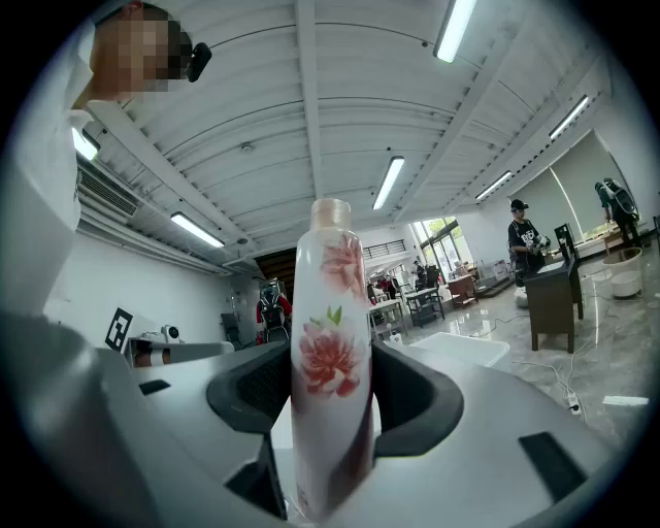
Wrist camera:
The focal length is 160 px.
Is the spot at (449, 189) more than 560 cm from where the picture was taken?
No.
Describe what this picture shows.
A fisheye view from a gripper shows a flower-patterned bottle held between dark jaws in a bright, white-ceilinged workspace with several people, desks and equipment around.
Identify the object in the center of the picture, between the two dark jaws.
It is a white bottle with a red floral design and a pale pinkish-gold cap.
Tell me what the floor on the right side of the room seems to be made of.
It seems to be made of glossy, polished stone or tile.
